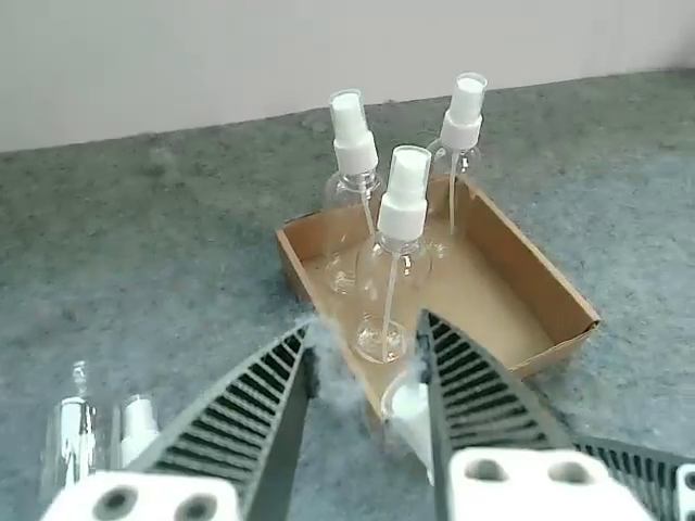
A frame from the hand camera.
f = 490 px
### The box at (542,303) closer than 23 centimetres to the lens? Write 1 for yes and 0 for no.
0

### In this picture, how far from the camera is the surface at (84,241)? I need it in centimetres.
Approximately 45.5 centimetres.

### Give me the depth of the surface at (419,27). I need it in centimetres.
Approximately 56.5 centimetres.

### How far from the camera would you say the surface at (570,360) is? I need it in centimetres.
Approximately 38.7 centimetres.

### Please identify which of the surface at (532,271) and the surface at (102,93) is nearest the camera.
The surface at (532,271).

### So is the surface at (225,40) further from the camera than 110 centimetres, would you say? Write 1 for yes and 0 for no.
0

